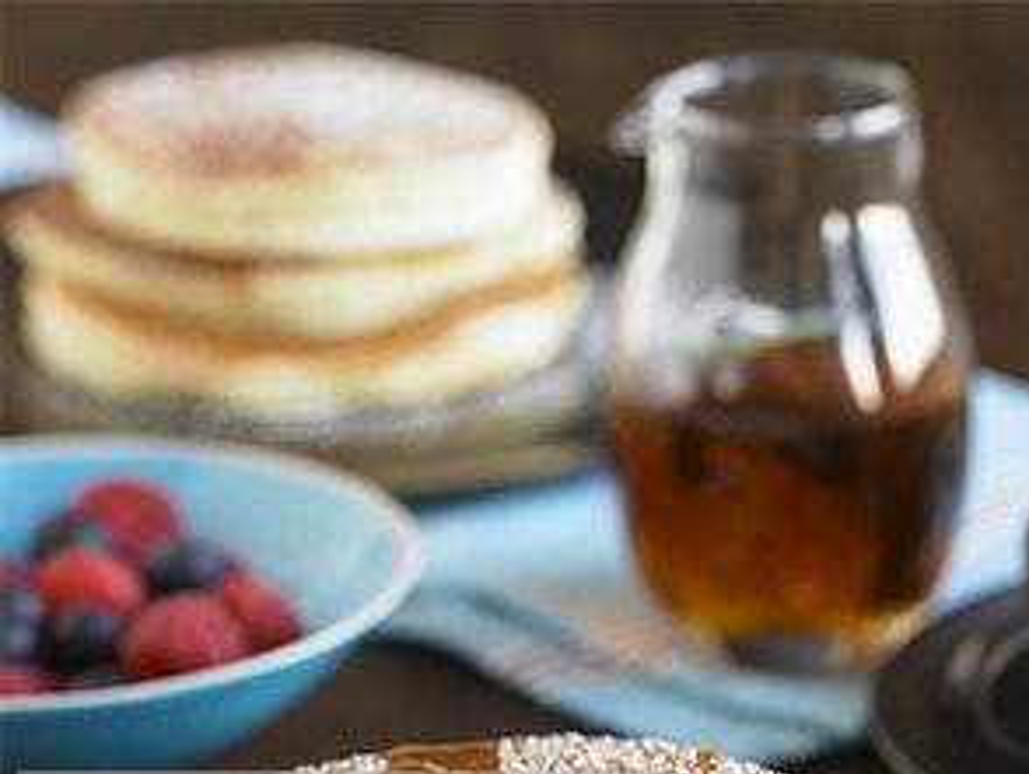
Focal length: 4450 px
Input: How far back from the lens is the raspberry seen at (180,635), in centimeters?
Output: Approx. 79 centimeters.
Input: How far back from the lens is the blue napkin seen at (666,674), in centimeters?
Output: Approx. 86 centimeters.
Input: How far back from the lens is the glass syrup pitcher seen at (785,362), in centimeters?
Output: Approx. 84 centimeters.
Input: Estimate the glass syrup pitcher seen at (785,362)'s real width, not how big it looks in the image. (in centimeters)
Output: Approx. 7 centimeters.
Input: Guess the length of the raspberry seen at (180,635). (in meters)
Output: Approx. 0.02 meters.
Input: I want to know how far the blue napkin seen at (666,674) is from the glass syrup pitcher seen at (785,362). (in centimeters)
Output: Approx. 6 centimeters.
